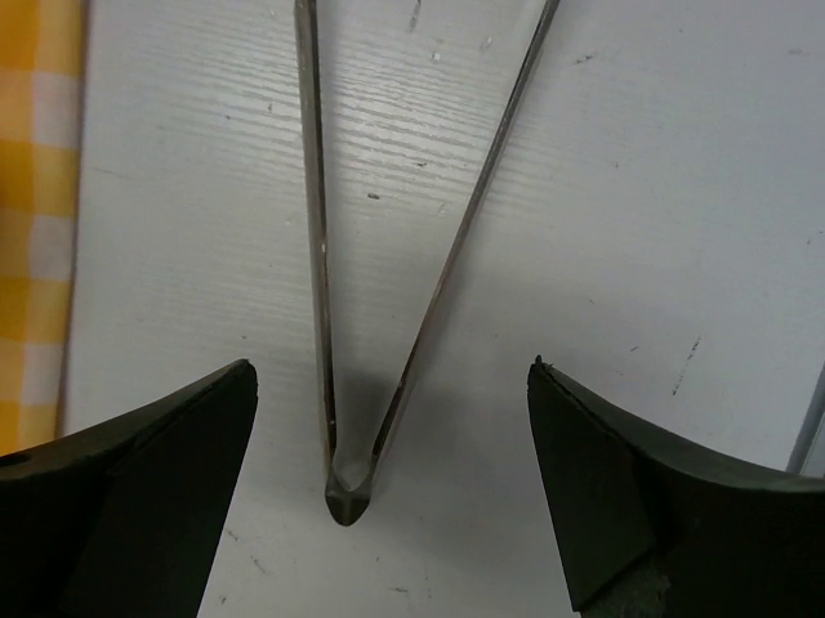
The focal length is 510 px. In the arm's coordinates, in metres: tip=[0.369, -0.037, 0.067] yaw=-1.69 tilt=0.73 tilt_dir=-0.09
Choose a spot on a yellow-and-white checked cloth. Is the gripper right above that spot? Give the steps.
Yellow-and-white checked cloth: pixel (41, 31)
Spot straight below the gripper: (402, 335)
Gap right in the image ≈ -0.131 m
Gap up in the image ≈ 0.113 m
Image right, in the arm's axes = (cos(yaw), sin(yaw)) = (cos(-1.69), sin(-1.69)) = (-0.119, -0.993)
Image up, in the arm's axes = (-sin(yaw), cos(yaw)) = (0.993, -0.119)
Move = gap right × image right + gap up × image up = -0.131 × (-0.119, -0.993) + 0.113 × (0.993, -0.119) = (0.128, 0.117) m
Goal = tip + move = (0.369, -0.037) + (0.128, 0.117) = (0.497, 0.080) m
Length of the move = √(0.128² + 0.117²) = 0.173 m
Lined up (within 0.02 m)? 0.173 ≥ 0.02, so no
